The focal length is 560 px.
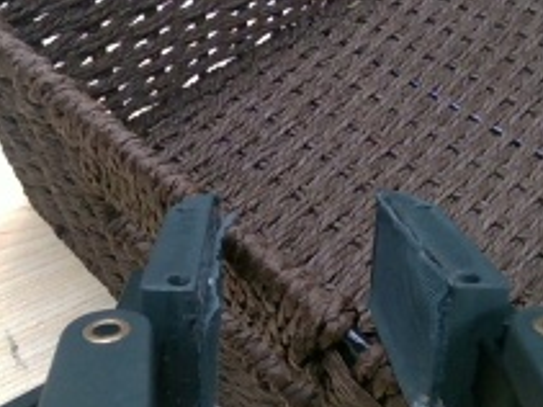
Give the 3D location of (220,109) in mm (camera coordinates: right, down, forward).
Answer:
(-26, -47, 280)

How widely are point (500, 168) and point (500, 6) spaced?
124 millimetres

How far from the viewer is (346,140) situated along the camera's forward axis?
0.273 meters

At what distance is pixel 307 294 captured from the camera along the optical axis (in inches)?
3.70

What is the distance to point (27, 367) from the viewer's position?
21.0 cm

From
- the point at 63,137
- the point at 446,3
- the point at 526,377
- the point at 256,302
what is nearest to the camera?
the point at 526,377

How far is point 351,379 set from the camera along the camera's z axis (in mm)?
96

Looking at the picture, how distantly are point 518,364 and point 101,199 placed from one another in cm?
13.2

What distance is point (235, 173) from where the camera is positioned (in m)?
0.257

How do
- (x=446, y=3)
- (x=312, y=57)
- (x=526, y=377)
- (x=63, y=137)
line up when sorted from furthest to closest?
(x=446, y=3) → (x=312, y=57) → (x=63, y=137) → (x=526, y=377)

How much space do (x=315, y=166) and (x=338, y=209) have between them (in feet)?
0.086

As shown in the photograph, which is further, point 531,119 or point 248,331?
point 531,119

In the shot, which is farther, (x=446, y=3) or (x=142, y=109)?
(x=446, y=3)

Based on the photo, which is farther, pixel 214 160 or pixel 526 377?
pixel 214 160

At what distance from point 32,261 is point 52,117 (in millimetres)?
110

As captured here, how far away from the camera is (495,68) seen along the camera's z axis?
306 millimetres

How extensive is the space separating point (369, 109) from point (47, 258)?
6.68 inches

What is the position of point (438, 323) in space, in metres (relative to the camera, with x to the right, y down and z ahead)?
(0.023, 0.016, 0.077)

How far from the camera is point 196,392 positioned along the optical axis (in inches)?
3.05

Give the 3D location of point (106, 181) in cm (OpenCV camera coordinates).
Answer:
(-4.4, -0.6, 14.7)

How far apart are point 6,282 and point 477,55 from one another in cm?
26.4

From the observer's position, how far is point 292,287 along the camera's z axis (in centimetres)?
9.5

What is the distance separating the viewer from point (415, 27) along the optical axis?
1.059ft
